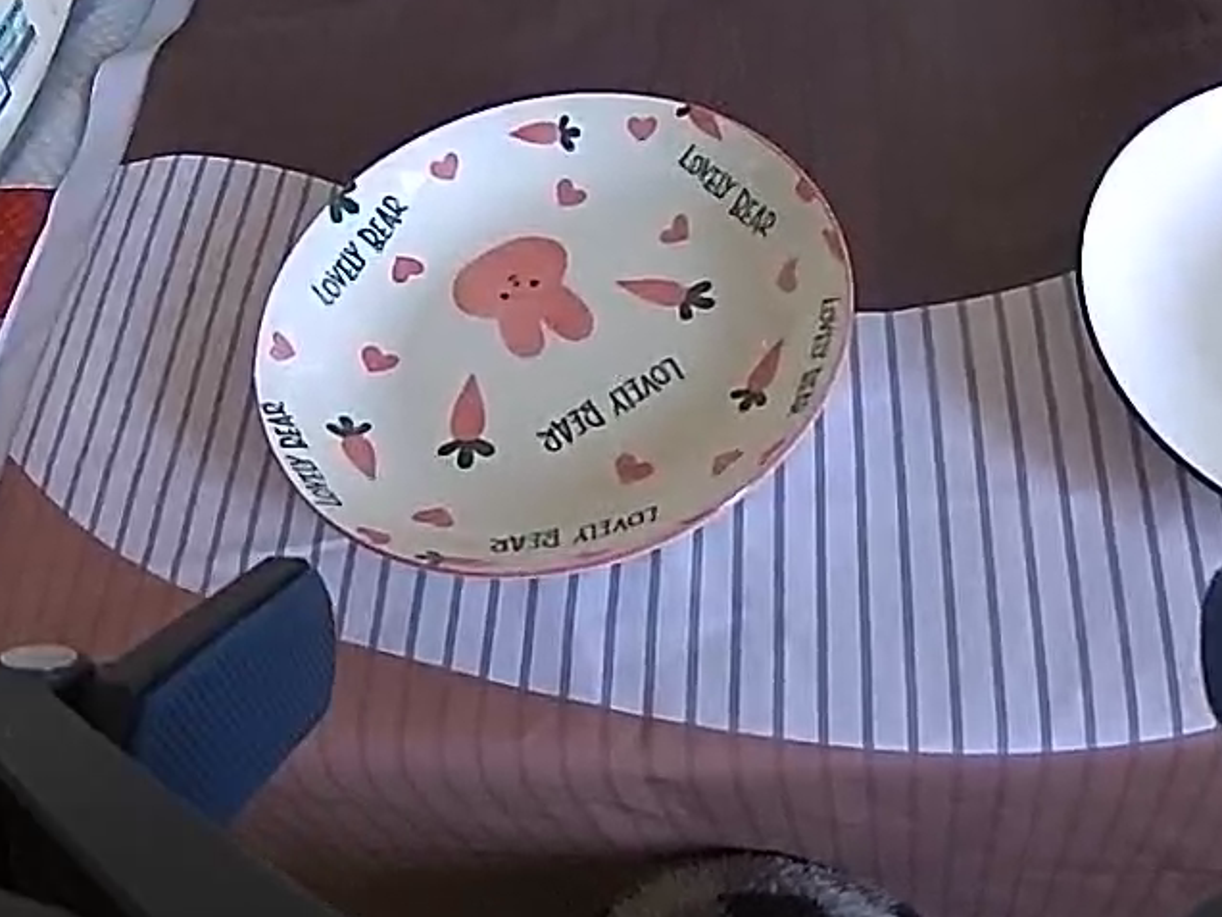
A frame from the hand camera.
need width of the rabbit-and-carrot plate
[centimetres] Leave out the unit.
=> 20.9
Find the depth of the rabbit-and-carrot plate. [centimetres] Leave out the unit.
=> 51.1
